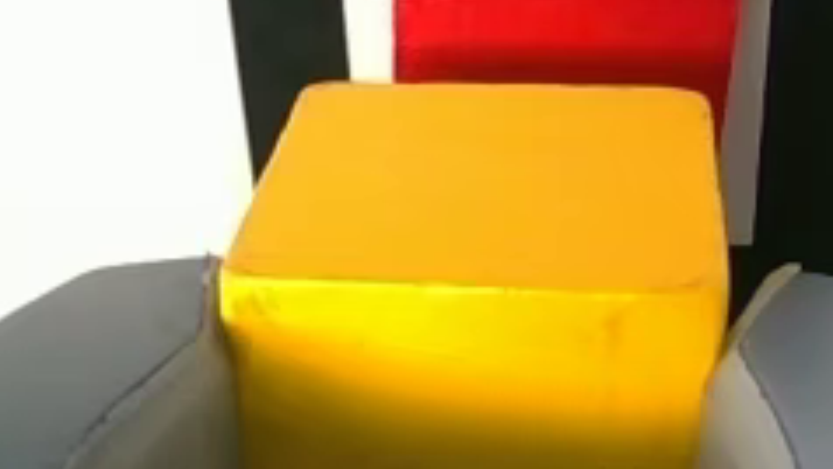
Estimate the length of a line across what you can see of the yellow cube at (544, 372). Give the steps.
True size ≈ 3.6 cm
Edges: (236, 372), (715, 372)
Apparent size = 715 − 236 = 479 px
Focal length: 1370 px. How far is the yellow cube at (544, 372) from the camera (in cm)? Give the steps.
Depth = focal length × true size ÷ apparent size = 1370 × 3.6 ÷ 479 = 10.3 cm
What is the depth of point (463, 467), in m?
0.11
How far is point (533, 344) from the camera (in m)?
0.10
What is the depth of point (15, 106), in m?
0.23
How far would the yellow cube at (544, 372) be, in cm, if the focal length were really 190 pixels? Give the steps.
Depth = focal length × true size ÷ apparent size = 190 × 3.6 ÷ 479 = 1.4 cm
